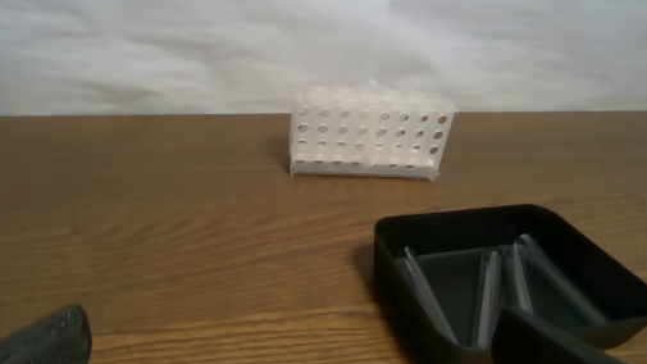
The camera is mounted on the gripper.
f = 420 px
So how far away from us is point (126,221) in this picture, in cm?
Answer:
It's 38.3 centimetres away.
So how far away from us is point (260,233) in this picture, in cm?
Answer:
It's 39.3 centimetres away.
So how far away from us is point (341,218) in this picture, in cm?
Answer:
It's 43.0 centimetres away.
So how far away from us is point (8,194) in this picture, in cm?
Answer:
It's 39.4 centimetres away.
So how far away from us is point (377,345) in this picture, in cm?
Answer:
It's 30.4 centimetres away.
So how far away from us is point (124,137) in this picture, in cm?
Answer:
It's 52.2 centimetres away.
